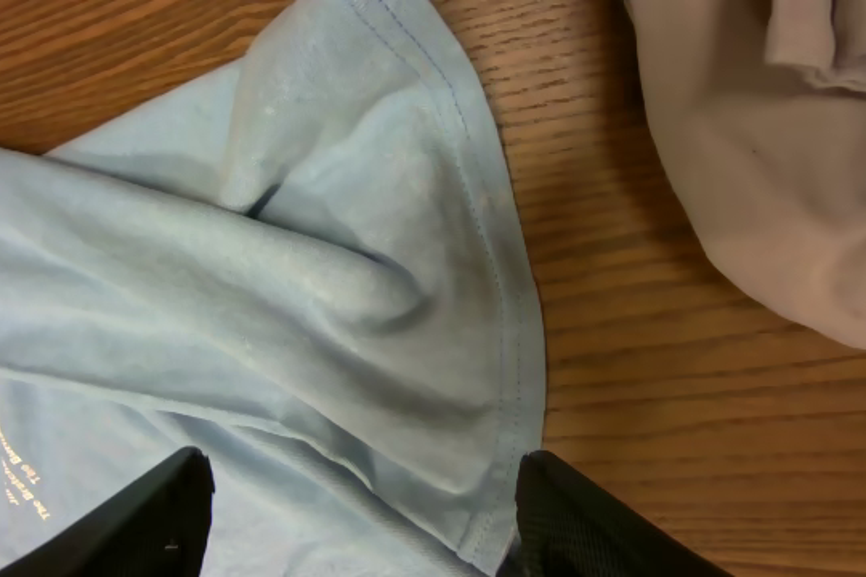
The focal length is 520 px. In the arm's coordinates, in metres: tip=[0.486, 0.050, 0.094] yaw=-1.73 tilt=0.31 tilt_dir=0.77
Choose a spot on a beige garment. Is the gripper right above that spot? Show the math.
Beige garment: at (768, 138)
Where the gripper would land: (430, 325)
Offset right in the image ≈ 0.073 m
Offset up in the image ≈ 0.061 m
Image right, in the arm's axes = (cos(yaw), sin(yaw)) = (cos(-1.73), sin(-1.73)) = (-0.159, -0.987)
Image up, in the arm's axes = (-sin(yaw), cos(yaw)) = (0.987, -0.159)
Move = offset right · image right + offset up · image up = 0.073 · (-0.159, -0.987) + 0.061 · (0.987, -0.159) = (0.049, -0.082) m
Goal = tip + move = (0.486, 0.050) + (0.049, -0.082) = (0.535, -0.032) m
Length of the move = √(0.049² + (-0.082)²) = 0.096 m
Lined up (within 0.02 m)? 0.096 ≥ 0.02, so no
